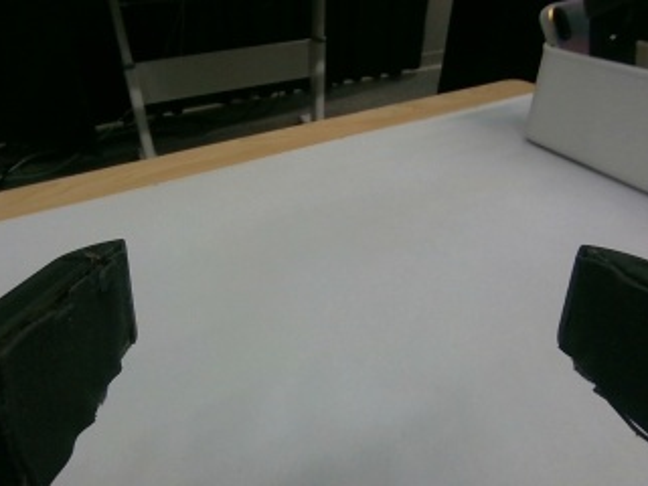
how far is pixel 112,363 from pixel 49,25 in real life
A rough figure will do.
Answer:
168 cm
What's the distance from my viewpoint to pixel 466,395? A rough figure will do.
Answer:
23 cm
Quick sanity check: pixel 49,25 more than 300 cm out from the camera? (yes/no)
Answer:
no
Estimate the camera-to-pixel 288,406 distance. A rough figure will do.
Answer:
22 cm
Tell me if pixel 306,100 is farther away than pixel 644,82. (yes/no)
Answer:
yes
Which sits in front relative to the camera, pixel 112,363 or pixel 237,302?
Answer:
pixel 112,363
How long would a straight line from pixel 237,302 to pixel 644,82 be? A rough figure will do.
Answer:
36 cm
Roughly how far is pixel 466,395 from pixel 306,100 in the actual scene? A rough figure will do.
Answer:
227 cm
